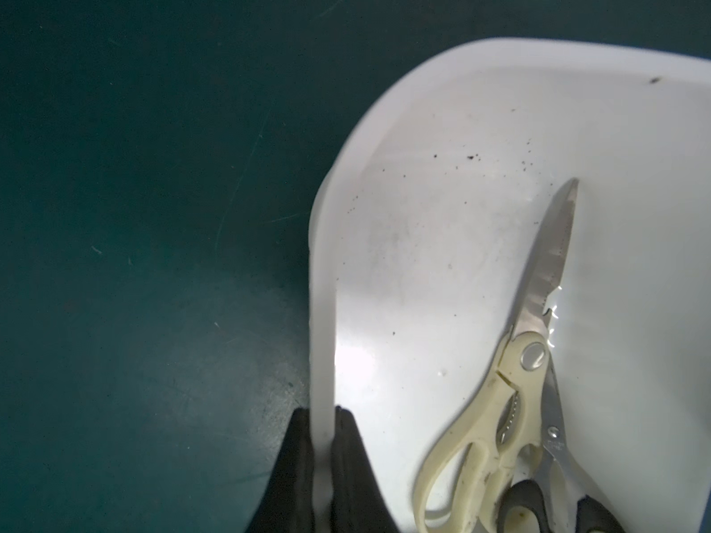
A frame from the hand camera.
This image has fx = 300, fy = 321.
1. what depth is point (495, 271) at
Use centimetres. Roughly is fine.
approx. 16 centimetres
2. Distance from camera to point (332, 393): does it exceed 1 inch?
yes
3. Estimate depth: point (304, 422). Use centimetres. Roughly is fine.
approx. 9 centimetres
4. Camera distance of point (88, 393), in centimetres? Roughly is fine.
approx. 15 centimetres
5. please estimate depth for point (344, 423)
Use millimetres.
approx. 84 millimetres
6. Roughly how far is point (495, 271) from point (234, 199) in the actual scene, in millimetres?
approx. 143 millimetres
